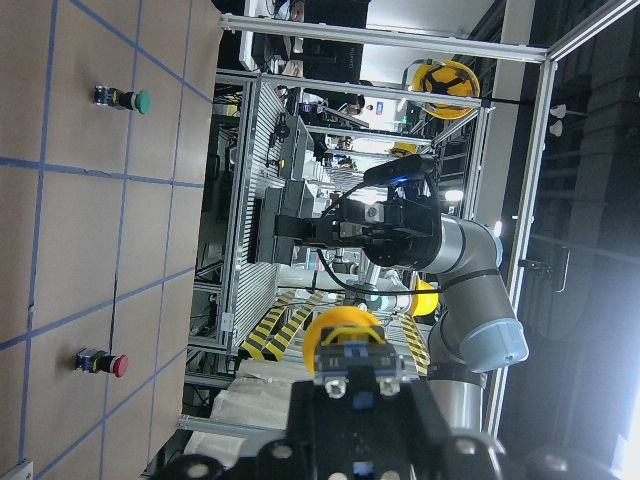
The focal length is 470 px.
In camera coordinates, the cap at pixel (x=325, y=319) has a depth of 8.0 inches.
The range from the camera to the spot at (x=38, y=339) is 26.4 inches.
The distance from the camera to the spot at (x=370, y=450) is 5.3 inches.
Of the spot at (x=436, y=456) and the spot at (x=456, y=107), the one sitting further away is the spot at (x=456, y=107).
